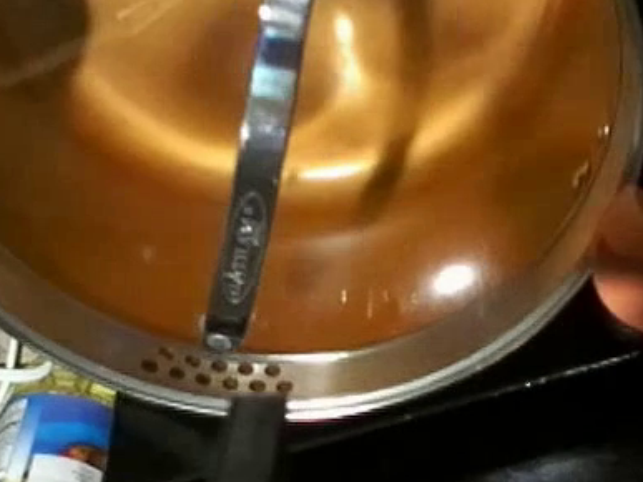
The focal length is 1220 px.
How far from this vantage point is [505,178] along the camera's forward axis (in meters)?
0.39

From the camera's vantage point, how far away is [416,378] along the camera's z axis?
1.316ft

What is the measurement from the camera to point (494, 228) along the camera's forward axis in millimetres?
397

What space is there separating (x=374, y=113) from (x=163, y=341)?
0.340 ft

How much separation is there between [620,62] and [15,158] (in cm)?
18.5

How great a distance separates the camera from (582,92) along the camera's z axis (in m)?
0.36

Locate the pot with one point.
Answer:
(344, 85)

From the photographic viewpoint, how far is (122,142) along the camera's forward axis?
0.39 meters

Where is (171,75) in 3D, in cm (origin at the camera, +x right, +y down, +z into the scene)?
(-4.5, -5.0, 37.7)

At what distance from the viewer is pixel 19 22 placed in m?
0.36

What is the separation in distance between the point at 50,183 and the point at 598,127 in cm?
17.1

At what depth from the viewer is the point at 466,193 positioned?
0.40 meters

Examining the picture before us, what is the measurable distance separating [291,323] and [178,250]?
46 mm

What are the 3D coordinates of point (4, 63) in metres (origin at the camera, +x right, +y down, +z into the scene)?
(-0.092, -0.051, 0.364)

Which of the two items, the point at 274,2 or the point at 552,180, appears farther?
the point at 552,180

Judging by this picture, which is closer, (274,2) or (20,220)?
(274,2)

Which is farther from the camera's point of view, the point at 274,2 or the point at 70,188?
the point at 70,188

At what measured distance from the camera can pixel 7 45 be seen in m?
0.36
